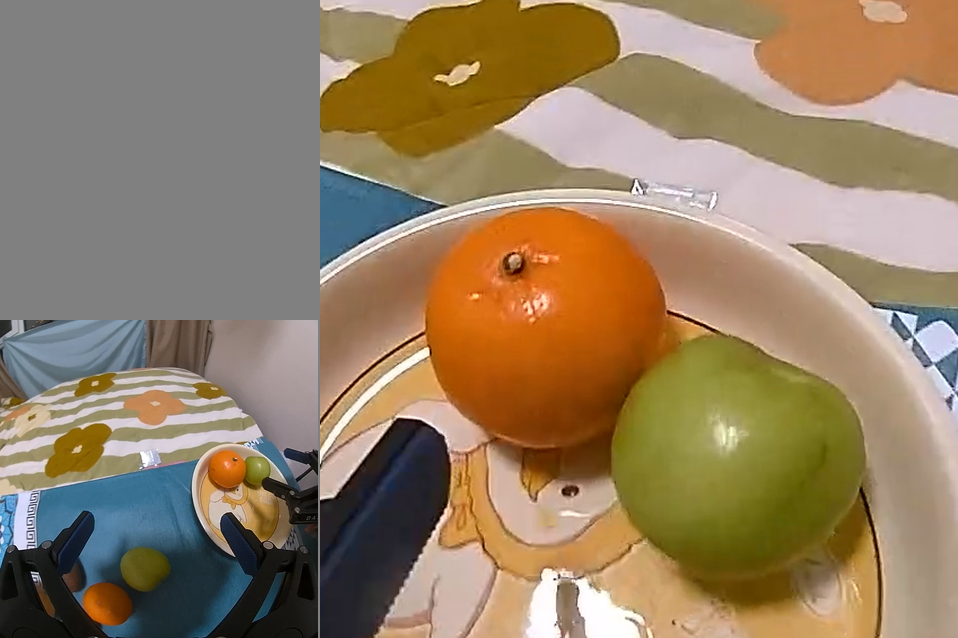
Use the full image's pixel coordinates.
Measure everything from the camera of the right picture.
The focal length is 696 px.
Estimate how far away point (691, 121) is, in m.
0.556
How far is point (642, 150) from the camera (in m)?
0.532
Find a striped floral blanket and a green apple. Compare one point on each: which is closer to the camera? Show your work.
Striped floral blanket: at (851, 91), depth: about 57.7 cm
Green apple: at (738, 455), depth: about 12.8 cm
Comparison: 12.8 < 57.7
Closer to the camera: green apple
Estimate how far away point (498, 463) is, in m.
0.170
